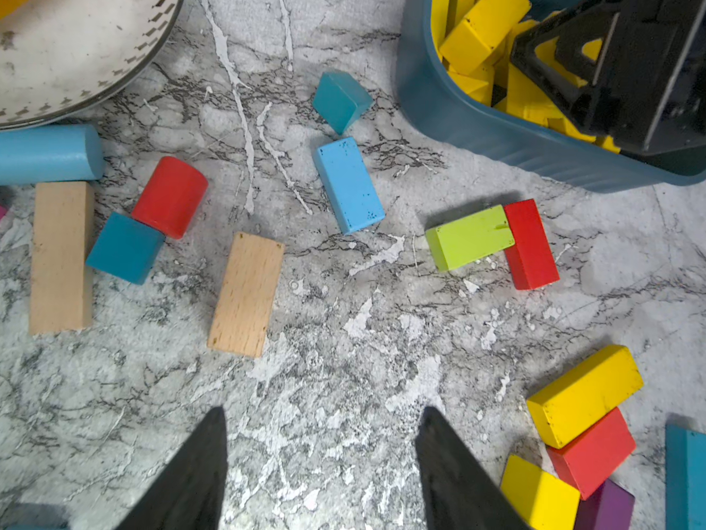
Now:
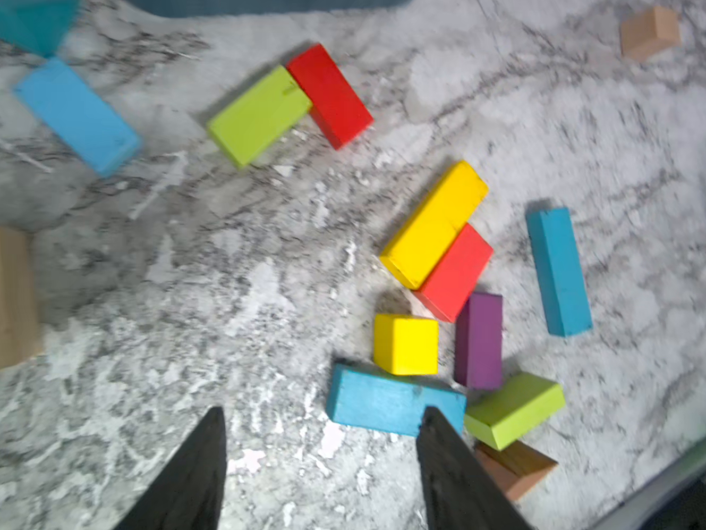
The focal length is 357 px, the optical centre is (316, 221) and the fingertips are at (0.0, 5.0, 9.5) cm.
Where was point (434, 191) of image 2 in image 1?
[594, 363]
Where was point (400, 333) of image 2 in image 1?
[544, 488]
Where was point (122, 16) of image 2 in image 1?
[393, 122]
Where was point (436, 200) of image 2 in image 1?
[595, 373]
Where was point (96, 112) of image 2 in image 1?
[364, 187]
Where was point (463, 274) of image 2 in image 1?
[604, 455]
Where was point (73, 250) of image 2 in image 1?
[302, 279]
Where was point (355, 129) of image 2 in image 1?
[543, 281]
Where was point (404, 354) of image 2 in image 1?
[543, 511]
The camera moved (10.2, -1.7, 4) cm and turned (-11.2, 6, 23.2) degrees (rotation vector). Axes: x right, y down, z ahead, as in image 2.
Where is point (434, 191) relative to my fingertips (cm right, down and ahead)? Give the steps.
In image 1: (594, 363)
Lens distortion: small
With the camera's turn undone = (594, 363) rotated by (11.2, -6, -23.2) degrees = (549, 182)
Disparity in x = 549 - 434 = 115 px
Pixels from centre = 549 - 316 = 233 px
Depth = (focal length * move right - pixels from centre * move ahead) / disparity = (357 * 10.2 - 233 * 4) / 115 = (3641.4 - 932) / 115 = 2709.4 / 115 = 23.6 cm
Right of the camera = (x - centre x) * depth / focal length = (434 - 316) * 23.6 / 357 = 7.8 cm
Down from the camera = (y - centre y) * depth / focal length = (191 - 221) * 23.6 / 357 = -2.0 cm
From the fingertips = (right, down, depth) - fingertips = (7.8, -2.0, 23.6) - (0.0, 5.0, 9.5) = (7.8, -7.0, 14.1) cm
Is that point where the fingertips would close? no
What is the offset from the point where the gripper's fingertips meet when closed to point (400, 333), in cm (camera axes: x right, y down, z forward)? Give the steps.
In image 1: (544, 488)
Lens distortion: small
With the camera's turn undone = (544, 488) rotated by (11.2, -6, -23.2) degrees = (538, 297)
Disparity in x = 538 - 400 = 138 px
Pixels from centre = 538 - 316 = 222 px
Depth = (focal length * move right - pixels from centre * move ahead) / disparity = (357 * 10.2 - 222 * 4) / 138 = (3641.4 - 888) / 138 = 2753.4 / 138 = 20.0 cm
Right of the camera ~ 4.6 cm
Down from the camera ~ 5.8 cm
From the fingertips = (right, down, depth) - fingertips = (4.6, 5.8, 20.0) - (0.0, 5.0, 9.5) = (4.6, 0.8, 10.5) cm
Is that point where the fingertips would close? no
